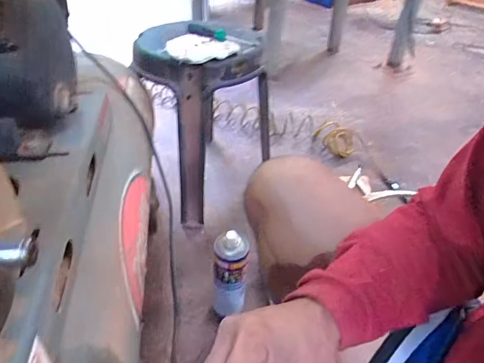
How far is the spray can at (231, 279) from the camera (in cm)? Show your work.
Endpoints: (231, 229), (229, 315)
Physical size ≈ 16.3 cm
Apparent size = sqrt((231 - 229)^2 + (315 - 229)^2) = 86 px
Focal length ≈ 380 px
Distance from the camera = focal length * physical size / apparent size = 380 * 16.3 / 86 = 72.0 cm
